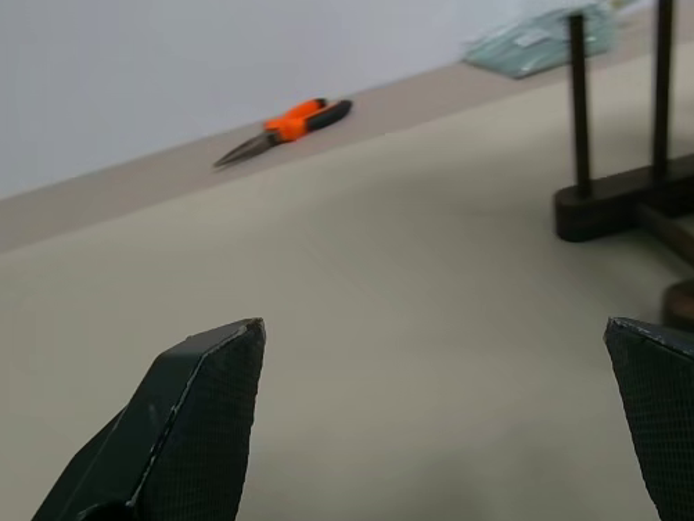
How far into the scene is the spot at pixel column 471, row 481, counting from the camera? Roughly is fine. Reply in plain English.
The camera sees the spot at pixel column 471, row 481 at a depth of 0.12 meters.
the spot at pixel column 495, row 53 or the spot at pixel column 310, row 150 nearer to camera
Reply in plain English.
Looking at the spot at pixel column 495, row 53 and the spot at pixel column 310, row 150, what sits nearer the lens is the spot at pixel column 310, row 150.
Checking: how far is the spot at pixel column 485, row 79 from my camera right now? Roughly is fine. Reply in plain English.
The camera is separated from the spot at pixel column 485, row 79 by 0.55 meters.
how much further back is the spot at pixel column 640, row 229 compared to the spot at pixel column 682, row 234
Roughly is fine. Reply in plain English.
Depth-wise, the spot at pixel column 640, row 229 exceeds the spot at pixel column 682, row 234 by 0.03 meters.
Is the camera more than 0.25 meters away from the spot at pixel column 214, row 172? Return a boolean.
true
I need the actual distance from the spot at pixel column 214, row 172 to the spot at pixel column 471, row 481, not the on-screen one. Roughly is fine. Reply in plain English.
The spot at pixel column 214, row 172 and the spot at pixel column 471, row 481 are 0.42 meters apart.
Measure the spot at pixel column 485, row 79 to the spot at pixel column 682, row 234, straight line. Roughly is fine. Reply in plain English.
As the crow flies, the spot at pixel column 485, row 79 to the spot at pixel column 682, row 234 is 0.39 meters.
